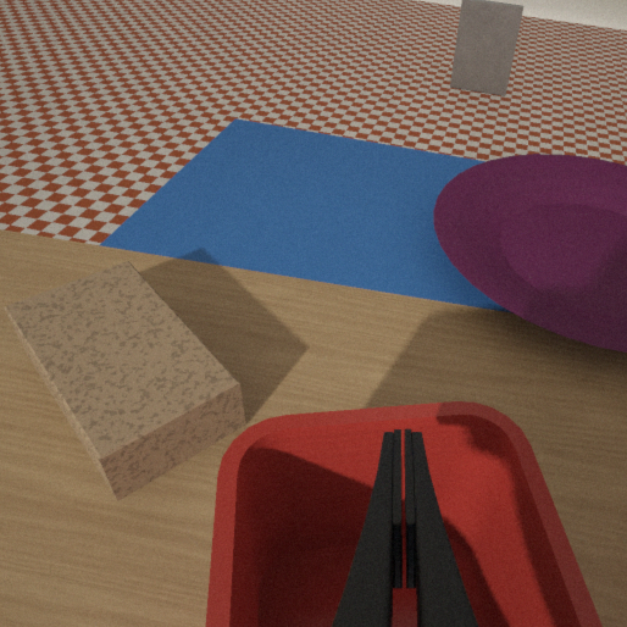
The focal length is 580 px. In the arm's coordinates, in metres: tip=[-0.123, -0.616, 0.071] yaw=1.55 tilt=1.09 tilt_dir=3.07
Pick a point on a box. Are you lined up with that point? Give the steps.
Box: pixel (127, 375)
Going straight down, the gripper lands at: (379, 613)
Gap right in the image ≈ -0.100 m
Gap up in the image ≈ 0.074 m
Image right, in the arm's axes = (cos(yaw), sin(yaw)) = (cos(1.55), sin(1.55)) = (0.021, 1.000)
Image up, in the arm's axes = (-sin(yaw), cos(yaw)) = (-1.000, 0.021)
Move = gap right × image right + gap up × image up = -0.100 × (0.021, 1.000) + 0.074 × (-1.000, 0.021) = (-0.076, -0.098) m
New position = tip + move = (-0.123, -0.616) + (-0.076, -0.098) = (-0.199, -0.714) m
Distance to move = √((-0.076)² + (-0.098)²) = 0.124 m
Lined up (within 0.02 m)? 0.124 ≥ 0.02, so no
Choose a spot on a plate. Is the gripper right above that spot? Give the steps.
Plate: pixel (610, 255)
Going straight down, the gripper lands at: (379, 613)
Gap right in the image ≈ 0.138 m
Gap up in the image ≈ 0.209 m
Image right, in the arm's axes = (cos(yaw), sin(yaw)) = (cos(1.55), sin(1.55)) = (0.021, 1.000)
Image up, in the arm's axes = (-sin(yaw), cos(yaw)) = (-1.000, 0.021)
Move = gap right × image right + gap up × image up = 0.138 × (0.021, 1.000) + 0.209 × (-1.000, 0.021) = (-0.206, 0.142) m
New position = tip + move = (-0.123, -0.616) + (-0.206, 0.142) = (-0.329, -0.474) m
Distance to move = √((-0.206)² + 0.142²) = 0.250 m
Lined up (within 0.02 m)? 0.250 ≥ 0.02, so no
